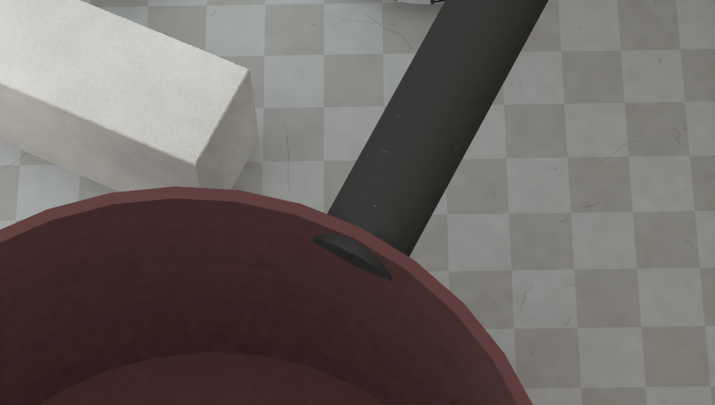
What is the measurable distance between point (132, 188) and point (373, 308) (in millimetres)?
105

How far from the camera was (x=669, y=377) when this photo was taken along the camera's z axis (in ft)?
1.733

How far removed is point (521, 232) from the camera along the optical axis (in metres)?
0.548

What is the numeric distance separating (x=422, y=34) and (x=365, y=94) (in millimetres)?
26

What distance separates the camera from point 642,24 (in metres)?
0.576

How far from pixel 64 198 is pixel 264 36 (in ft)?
0.250

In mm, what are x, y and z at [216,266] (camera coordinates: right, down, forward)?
(-35, 16, 480)

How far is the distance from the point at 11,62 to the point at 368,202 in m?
0.130

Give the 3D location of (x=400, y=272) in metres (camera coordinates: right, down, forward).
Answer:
(0.010, 0.016, 0.443)

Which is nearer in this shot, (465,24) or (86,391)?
(465,24)

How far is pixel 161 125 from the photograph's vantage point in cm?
51.7

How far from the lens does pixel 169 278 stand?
48.6cm

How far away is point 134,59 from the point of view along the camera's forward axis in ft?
1.726

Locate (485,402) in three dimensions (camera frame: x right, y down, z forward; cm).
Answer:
(3.0, 4.6, 45.4)

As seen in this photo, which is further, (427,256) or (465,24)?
(427,256)

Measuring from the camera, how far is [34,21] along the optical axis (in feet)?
1.745

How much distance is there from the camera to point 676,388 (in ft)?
1.729

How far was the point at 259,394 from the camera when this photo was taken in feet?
1.719

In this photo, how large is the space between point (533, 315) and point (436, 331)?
89mm

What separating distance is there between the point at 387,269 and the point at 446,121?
0.037m
